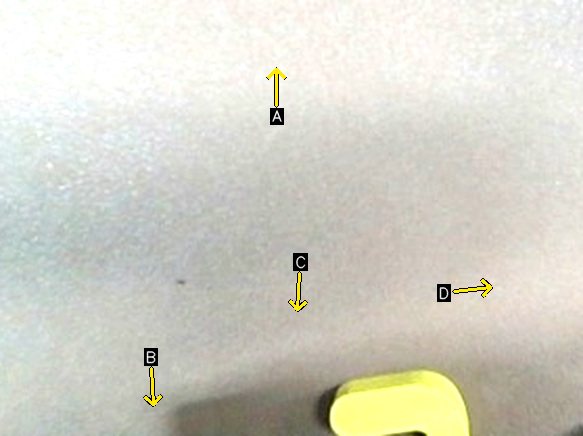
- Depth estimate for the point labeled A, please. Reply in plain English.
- From where the picture was taken, the point labeled A is about 0.149 metres away.
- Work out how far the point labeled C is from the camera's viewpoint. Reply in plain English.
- The distance between the camera and the point labeled C comes out to 0.156 metres.
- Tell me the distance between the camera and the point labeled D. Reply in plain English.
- Along the camera's viewing axis, the point labeled D is 0.148 metres out.
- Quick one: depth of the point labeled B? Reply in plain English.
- The point labeled B lies at roughly 0.165 metres from the camera.
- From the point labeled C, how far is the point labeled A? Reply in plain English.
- In the real scene, the point labeled C and the point labeled A are separated by 0.045 metres, point to point.
